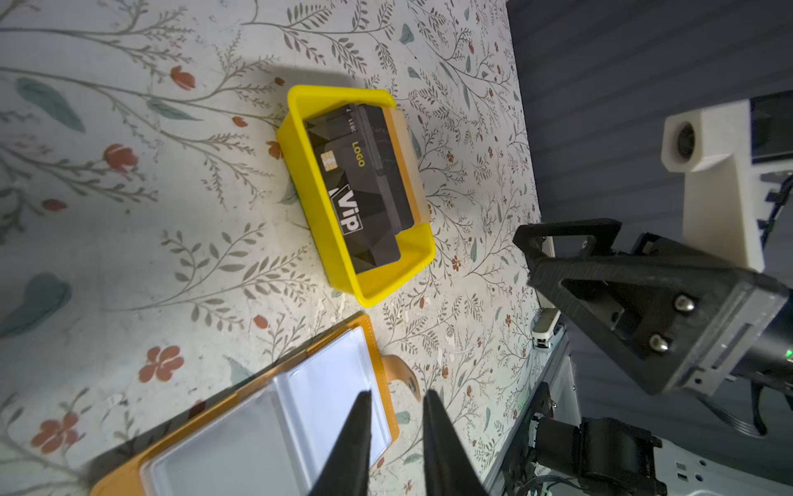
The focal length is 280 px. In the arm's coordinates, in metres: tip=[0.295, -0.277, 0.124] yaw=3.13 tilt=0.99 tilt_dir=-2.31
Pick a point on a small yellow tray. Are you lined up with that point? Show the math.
Small yellow tray: pixel (309, 100)
Spot straight below the gripper: (263, 367)
Offset right in the picture ~ -0.003 m
Offset up in the picture ~ 0.148 m
Picture right, in the arm's axes = (cos(yaw), sin(yaw)) = (cos(3.13), sin(3.13)) = (-1.000, 0.012)
Picture up, in the arm's axes = (-sin(yaw), cos(yaw)) = (-0.012, -1.000)
Move = offset right * picture right + offset up * picture up = -0.003 * (-1.000, 0.012) + 0.148 * (-0.012, -1.000) = (0.001, -0.148) m
Target = tip + move = (0.295, -0.277) + (0.001, -0.148) = (0.296, -0.425) m
Distance to move = sqrt(0.001**2 + (-0.148)**2) = 0.148 m
Lined up (within 0.02 m)? 0.148 >= 0.02, so no
